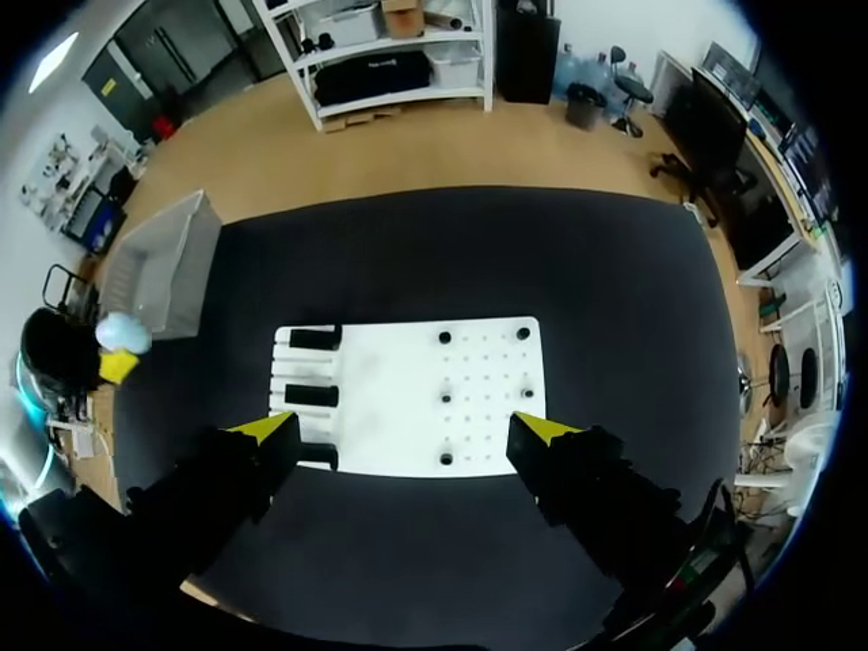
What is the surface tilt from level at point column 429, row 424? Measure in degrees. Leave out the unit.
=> 0
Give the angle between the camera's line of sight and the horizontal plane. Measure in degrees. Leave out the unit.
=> 73
